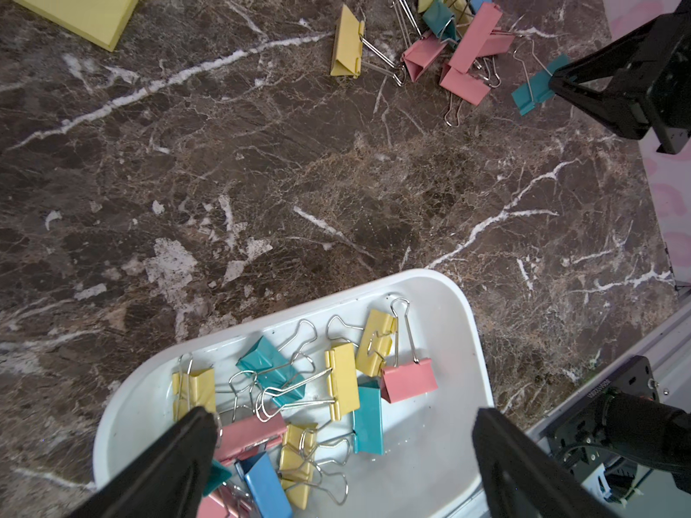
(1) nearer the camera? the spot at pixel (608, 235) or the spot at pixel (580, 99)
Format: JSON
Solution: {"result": "spot at pixel (580, 99)"}
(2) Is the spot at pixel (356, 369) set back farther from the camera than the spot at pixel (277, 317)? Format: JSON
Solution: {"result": true}
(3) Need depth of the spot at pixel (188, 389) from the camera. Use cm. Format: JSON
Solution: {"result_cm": 19}
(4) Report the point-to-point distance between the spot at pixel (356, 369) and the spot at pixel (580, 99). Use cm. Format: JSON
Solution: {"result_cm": 29}
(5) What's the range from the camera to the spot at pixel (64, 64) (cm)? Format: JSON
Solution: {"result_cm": 20}
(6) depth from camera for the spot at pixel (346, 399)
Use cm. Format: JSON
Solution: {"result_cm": 23}
